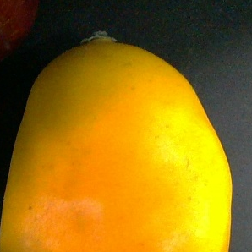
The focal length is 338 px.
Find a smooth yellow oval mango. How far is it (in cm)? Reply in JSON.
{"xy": [112, 219], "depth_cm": 7.4}
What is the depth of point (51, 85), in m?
0.084
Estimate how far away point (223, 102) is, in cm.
13.3
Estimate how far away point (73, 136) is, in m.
0.076
